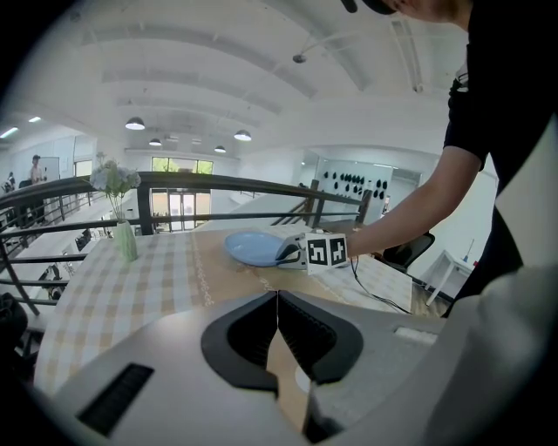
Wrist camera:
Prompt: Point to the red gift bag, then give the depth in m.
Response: This image doesn't seem to have a red gift bag in it.

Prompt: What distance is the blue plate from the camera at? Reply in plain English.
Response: 0.52 m.

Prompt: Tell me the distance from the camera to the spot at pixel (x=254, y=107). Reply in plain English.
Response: The depth is 3.24 m.

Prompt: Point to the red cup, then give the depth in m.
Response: I can't spot any red cup.

